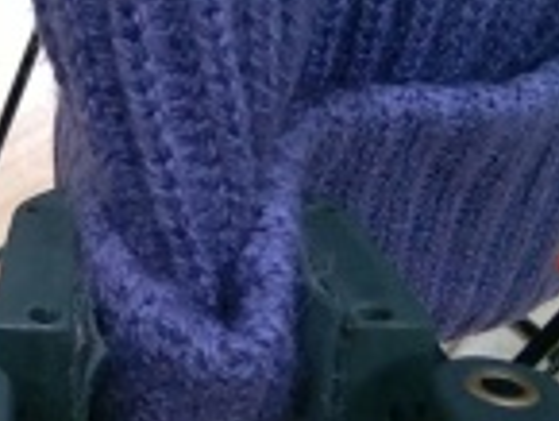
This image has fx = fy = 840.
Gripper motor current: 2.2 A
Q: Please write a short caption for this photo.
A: Ribbed knitwear between the jaws of a gripper.
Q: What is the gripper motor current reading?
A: The gripper motor current is 2.2 A.
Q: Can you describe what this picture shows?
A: A purple-blue ribbed knit item with a folded edge fills most of the view, with part of it between two dark green gripper jaws.
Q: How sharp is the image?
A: It is rather soft and low in detail, though the knit's ribs can still be made out.
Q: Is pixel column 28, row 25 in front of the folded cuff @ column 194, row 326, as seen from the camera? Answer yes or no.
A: No
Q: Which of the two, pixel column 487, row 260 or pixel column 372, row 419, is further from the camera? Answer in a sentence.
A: Looking at pixel column 487, row 260 and pixel column 372, row 419, the one further back is pixel column 487, row 260.
